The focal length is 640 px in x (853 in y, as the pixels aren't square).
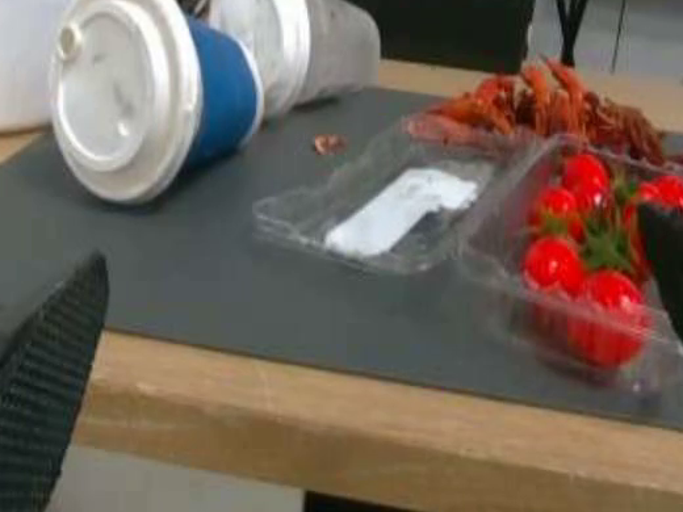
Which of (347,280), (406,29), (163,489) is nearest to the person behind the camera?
(347,280)

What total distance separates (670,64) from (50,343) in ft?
9.871

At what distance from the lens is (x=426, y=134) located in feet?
1.521

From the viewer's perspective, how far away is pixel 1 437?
0.082 meters

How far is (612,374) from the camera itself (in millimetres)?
251

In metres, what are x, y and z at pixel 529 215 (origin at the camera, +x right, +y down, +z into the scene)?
(0.100, -0.016, 0.345)

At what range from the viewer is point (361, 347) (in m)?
0.258

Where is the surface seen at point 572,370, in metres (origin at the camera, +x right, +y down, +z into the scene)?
(0.089, 0.033, 0.256)

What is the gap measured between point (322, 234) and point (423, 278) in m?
0.057

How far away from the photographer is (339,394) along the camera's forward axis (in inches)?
9.22

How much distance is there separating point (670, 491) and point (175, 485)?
988 millimetres

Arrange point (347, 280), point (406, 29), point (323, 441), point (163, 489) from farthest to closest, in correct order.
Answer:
point (163, 489) > point (406, 29) > point (347, 280) > point (323, 441)

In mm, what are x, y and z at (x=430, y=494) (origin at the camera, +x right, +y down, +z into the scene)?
(30, 61, 224)

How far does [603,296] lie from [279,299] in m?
0.131

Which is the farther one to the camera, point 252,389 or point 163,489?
point 163,489

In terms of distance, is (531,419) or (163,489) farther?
(163,489)

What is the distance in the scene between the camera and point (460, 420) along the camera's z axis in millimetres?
233

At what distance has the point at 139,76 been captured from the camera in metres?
0.304

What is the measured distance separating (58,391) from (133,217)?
23.6cm

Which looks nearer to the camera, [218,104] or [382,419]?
[382,419]

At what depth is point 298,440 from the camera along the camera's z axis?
222mm

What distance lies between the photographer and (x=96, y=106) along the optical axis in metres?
0.314

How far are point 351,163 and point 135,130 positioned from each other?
146mm
